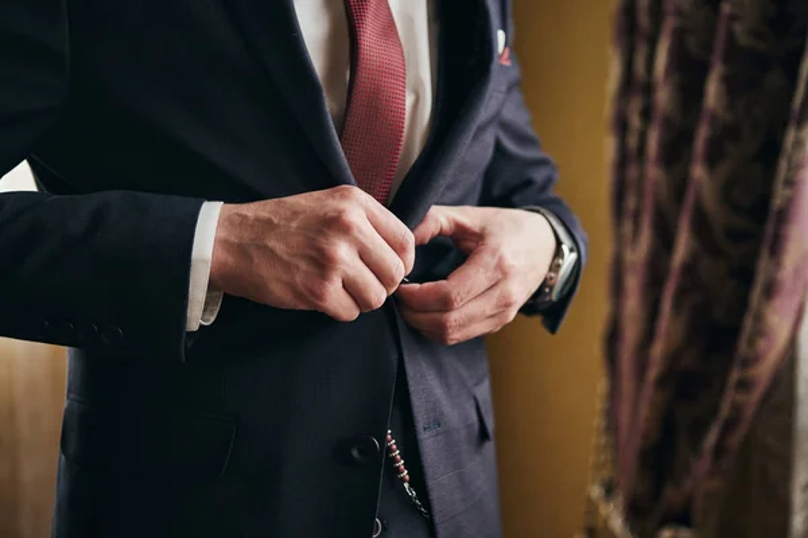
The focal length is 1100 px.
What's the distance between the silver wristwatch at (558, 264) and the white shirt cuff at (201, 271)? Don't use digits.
Three hundred nineteen millimetres.
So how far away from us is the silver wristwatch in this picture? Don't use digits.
Nine hundred millimetres.
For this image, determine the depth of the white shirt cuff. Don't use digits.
Seven hundred thirteen millimetres.
